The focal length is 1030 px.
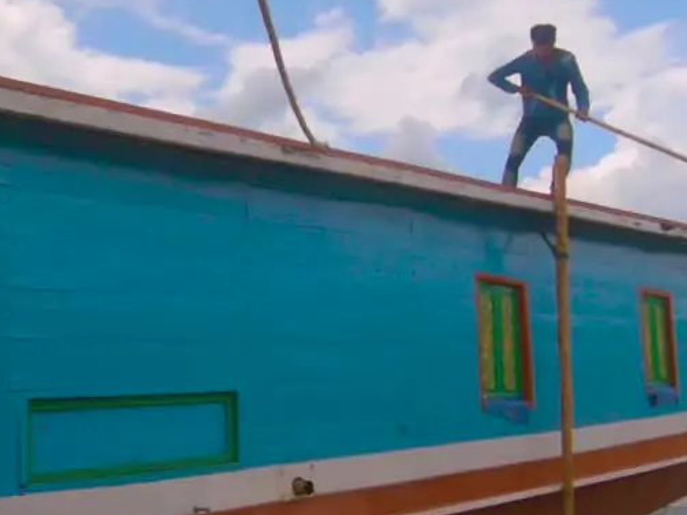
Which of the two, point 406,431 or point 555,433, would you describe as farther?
point 555,433

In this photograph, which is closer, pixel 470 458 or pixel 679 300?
pixel 470 458

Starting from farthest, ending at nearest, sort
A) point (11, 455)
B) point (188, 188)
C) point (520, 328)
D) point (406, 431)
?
point (520, 328)
point (406, 431)
point (188, 188)
point (11, 455)

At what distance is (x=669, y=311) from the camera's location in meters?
9.20

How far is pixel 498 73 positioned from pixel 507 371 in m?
2.77

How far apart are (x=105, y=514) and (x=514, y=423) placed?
3487 mm

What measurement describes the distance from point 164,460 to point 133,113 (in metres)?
1.65

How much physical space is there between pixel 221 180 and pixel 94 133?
88 centimetres

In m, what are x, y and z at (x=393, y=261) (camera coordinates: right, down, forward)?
(0.28, 0.03, 6.41)

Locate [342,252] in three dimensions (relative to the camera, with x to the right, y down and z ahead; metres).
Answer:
(-0.02, -0.03, 6.06)

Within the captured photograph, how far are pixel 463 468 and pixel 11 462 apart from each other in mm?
3336

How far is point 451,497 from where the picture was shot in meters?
6.59

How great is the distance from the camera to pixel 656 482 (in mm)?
9095

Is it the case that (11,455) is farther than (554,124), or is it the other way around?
(554,124)

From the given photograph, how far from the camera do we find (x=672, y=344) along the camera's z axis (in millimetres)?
9117

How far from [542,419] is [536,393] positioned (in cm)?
19

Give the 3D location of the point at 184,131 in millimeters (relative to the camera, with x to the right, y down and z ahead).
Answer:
(-775, -617, 5002)

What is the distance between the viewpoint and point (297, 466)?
551cm

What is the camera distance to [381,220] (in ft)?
20.9

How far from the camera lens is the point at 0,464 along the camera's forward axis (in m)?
4.11

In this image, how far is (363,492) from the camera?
593 centimetres

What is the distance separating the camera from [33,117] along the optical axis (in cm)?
437

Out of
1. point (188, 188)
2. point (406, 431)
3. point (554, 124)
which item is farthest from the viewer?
point (554, 124)
